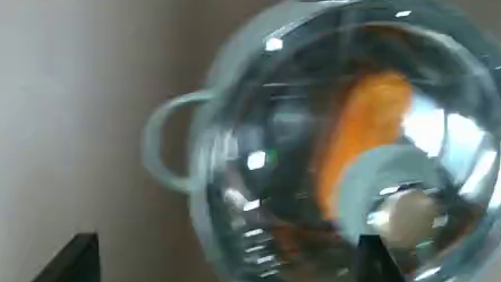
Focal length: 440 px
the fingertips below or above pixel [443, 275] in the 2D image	above
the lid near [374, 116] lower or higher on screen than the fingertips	higher
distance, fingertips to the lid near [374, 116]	0.228 m
